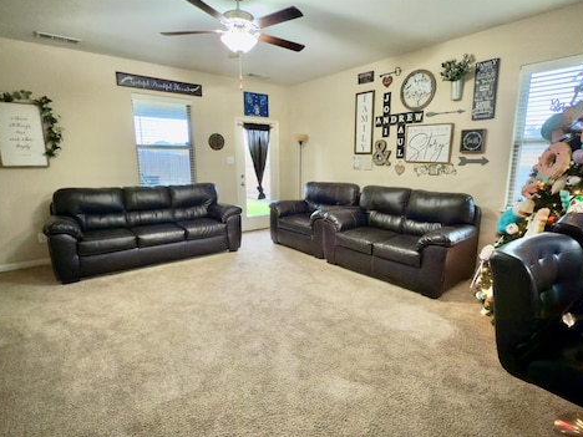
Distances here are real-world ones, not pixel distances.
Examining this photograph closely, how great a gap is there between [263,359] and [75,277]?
8.17 feet

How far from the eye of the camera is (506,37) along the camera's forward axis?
296 centimetres

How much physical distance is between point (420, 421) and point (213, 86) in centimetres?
509

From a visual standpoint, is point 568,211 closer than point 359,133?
Yes

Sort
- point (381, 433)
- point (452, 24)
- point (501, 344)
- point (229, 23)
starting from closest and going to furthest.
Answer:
1. point (501, 344)
2. point (381, 433)
3. point (229, 23)
4. point (452, 24)

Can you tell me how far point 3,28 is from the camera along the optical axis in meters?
3.33

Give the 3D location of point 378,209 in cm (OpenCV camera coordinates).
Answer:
(117, -12, 406)

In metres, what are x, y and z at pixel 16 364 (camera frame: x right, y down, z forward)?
(-1.74, 0.93, 2.08)

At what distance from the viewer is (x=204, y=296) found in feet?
9.88

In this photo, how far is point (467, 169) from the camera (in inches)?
134

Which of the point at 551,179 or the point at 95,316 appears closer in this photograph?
the point at 551,179

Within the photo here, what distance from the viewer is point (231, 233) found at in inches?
173

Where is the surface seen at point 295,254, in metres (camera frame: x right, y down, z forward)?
(0.07, 0.51, 4.32)

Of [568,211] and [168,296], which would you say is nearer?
[568,211]

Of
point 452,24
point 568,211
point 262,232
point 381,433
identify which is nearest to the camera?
point 381,433

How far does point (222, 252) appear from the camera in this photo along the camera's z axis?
441 centimetres

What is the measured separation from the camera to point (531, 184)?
90.1 inches

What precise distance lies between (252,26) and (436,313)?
288 centimetres

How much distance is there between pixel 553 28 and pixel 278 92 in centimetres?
410

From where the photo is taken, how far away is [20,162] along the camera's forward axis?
3848mm

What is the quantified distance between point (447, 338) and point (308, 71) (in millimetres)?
4153

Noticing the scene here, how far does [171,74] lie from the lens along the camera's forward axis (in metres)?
4.67

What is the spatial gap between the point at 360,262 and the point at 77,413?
8.79 ft
